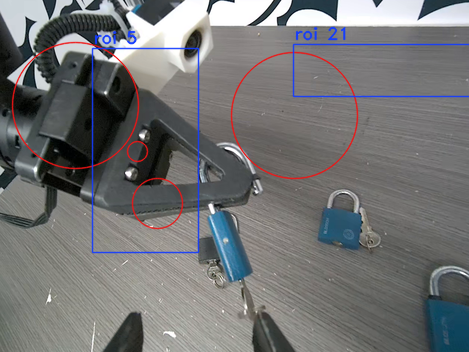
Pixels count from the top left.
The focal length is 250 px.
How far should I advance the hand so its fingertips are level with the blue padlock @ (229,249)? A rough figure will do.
Roughly 4 cm.
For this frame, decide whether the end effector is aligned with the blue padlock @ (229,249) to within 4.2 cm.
Yes.
